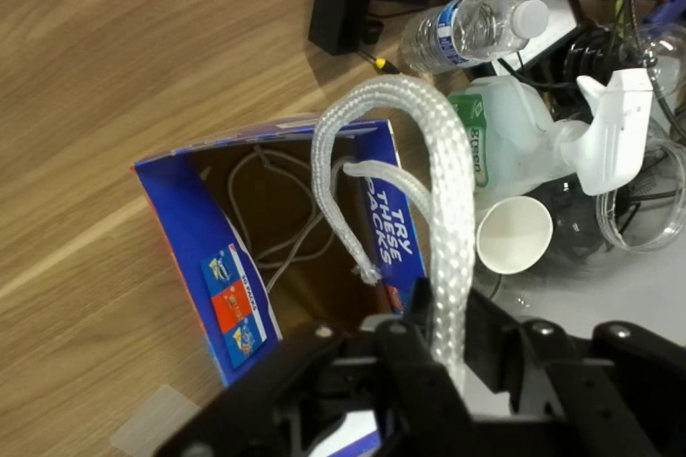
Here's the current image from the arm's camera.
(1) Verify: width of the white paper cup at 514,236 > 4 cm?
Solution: Yep
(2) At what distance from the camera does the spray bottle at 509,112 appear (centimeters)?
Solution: About 46.7 cm
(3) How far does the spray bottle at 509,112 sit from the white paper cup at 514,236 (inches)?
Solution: About 6.0 in
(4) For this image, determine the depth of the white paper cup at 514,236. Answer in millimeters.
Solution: About 556 mm
